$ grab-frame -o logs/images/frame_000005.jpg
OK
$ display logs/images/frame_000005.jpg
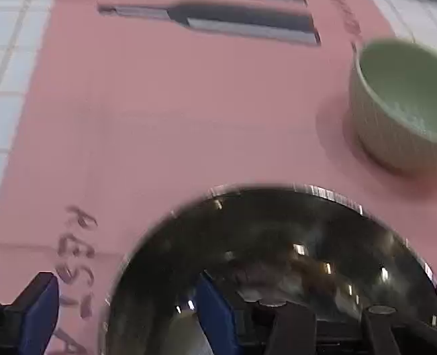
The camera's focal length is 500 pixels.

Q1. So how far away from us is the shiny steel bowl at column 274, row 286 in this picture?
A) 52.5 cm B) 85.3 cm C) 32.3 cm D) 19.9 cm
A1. D

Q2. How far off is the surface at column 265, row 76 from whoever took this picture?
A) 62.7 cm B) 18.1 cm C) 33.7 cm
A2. C

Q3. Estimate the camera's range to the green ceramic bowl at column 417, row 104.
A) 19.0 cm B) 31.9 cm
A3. B

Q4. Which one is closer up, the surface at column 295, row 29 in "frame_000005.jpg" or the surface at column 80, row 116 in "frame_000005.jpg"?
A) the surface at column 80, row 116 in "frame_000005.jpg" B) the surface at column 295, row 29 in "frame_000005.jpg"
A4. A

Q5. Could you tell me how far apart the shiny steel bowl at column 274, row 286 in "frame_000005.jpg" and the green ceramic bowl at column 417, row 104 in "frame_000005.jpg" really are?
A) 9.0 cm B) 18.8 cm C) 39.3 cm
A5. B

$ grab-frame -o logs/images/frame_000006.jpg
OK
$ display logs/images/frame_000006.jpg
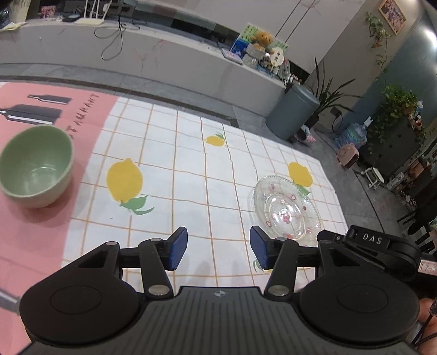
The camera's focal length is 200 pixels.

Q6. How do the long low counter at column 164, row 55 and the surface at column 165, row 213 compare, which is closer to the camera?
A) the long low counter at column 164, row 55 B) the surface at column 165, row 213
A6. B

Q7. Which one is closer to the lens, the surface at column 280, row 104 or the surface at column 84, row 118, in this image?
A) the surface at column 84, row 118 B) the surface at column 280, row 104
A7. A

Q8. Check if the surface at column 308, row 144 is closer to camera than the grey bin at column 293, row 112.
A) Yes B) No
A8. B

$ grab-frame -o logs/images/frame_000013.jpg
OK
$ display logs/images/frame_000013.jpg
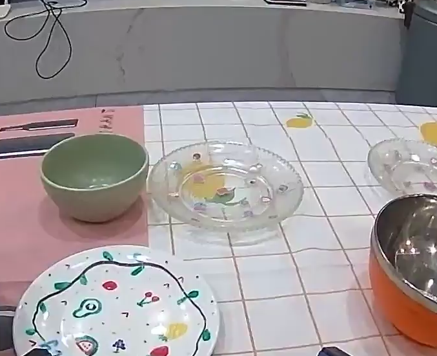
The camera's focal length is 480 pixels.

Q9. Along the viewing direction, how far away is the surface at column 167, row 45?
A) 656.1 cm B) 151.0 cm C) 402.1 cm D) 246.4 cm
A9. B

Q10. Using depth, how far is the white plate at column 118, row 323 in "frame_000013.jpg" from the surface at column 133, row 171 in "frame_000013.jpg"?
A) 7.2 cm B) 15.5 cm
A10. B

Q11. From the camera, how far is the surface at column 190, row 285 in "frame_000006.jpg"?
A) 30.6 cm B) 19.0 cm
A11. B

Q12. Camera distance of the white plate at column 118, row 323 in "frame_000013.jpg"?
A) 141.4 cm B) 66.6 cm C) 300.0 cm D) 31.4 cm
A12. D

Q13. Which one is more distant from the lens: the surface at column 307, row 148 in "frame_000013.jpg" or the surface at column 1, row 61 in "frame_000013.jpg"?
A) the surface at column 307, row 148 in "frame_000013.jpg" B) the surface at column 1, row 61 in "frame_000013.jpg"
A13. B

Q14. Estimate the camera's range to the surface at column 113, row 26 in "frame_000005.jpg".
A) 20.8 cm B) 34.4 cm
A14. B

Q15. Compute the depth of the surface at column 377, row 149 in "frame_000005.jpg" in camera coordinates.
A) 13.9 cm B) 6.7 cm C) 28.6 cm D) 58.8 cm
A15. C

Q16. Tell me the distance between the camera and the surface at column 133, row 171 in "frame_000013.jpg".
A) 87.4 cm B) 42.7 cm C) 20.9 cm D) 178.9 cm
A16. B

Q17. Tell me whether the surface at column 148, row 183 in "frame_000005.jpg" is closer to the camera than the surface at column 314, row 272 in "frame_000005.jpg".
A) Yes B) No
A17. B

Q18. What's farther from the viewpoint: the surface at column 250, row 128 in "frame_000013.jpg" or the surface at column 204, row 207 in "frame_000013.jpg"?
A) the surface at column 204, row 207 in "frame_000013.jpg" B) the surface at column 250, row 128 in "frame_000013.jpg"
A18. B

